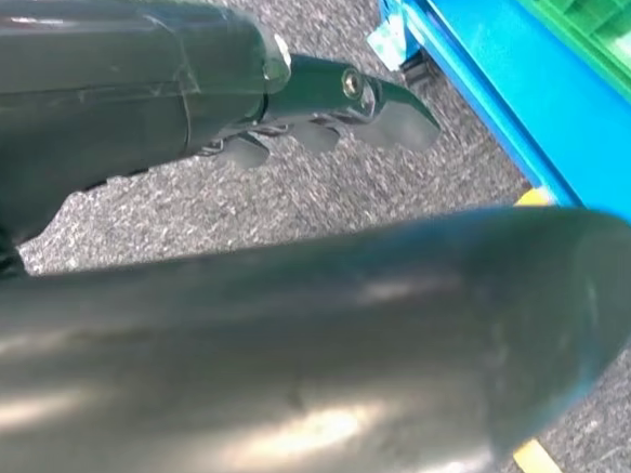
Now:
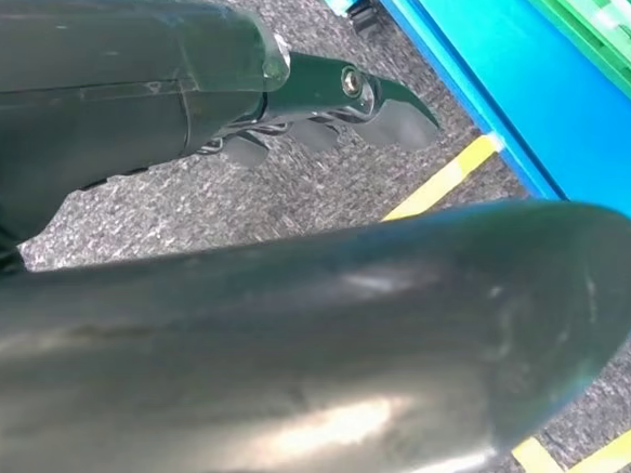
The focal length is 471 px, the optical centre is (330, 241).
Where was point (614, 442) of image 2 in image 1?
out of view
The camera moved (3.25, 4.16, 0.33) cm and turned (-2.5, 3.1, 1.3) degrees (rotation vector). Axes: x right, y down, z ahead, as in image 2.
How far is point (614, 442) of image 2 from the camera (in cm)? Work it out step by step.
Match in image 1: out of view, so can't triangulate
Depth by eye ≈ 62.5 cm
